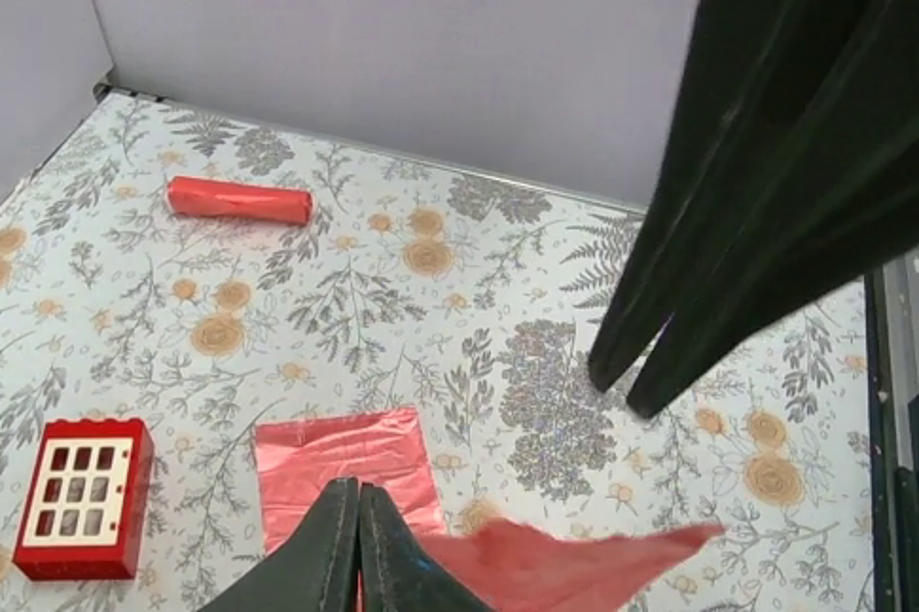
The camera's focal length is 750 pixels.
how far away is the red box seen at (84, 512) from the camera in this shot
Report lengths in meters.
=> 0.441 m.
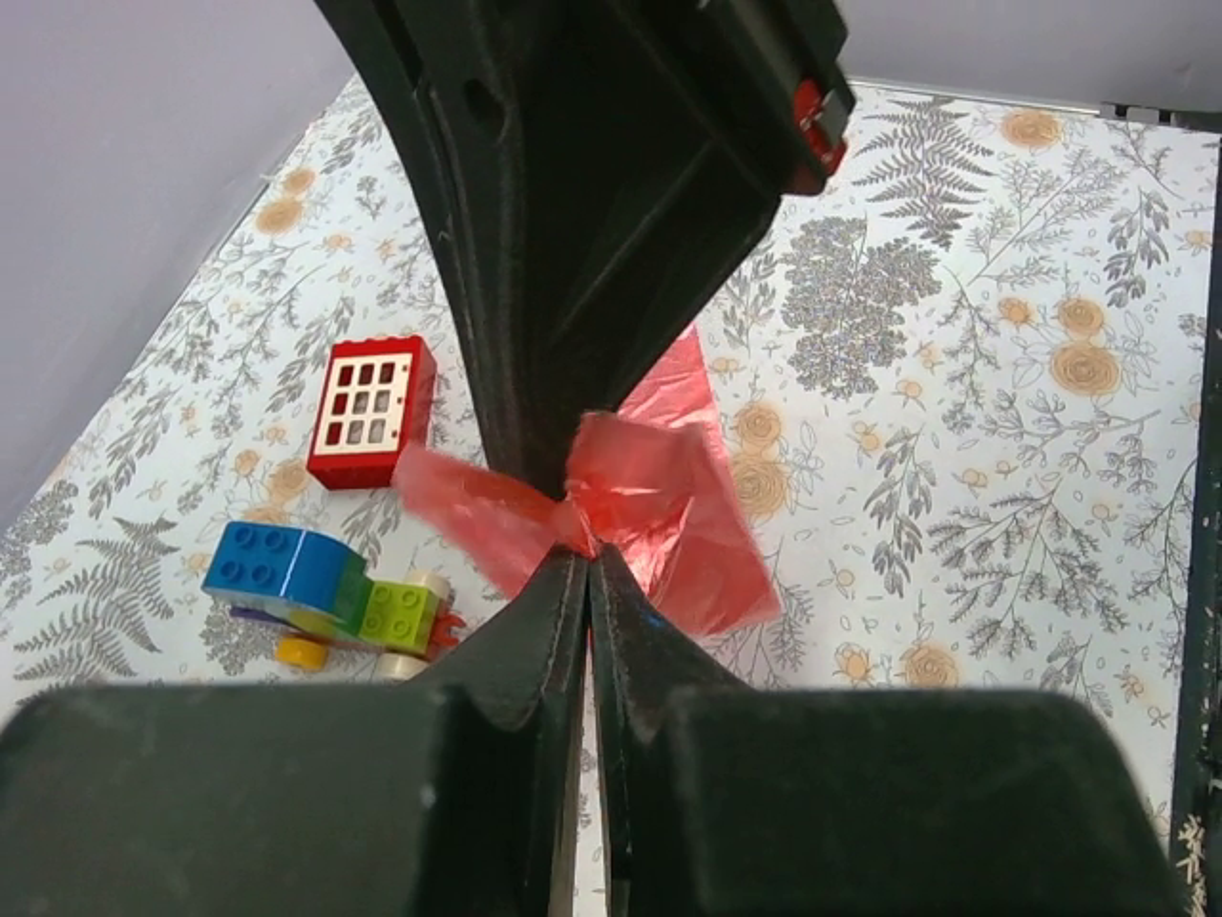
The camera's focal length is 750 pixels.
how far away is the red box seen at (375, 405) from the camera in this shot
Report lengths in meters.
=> 0.478 m.
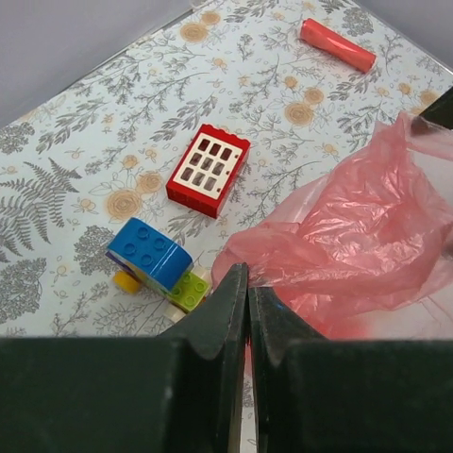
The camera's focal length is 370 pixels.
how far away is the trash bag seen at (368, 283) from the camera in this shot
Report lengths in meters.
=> 0.170 m.
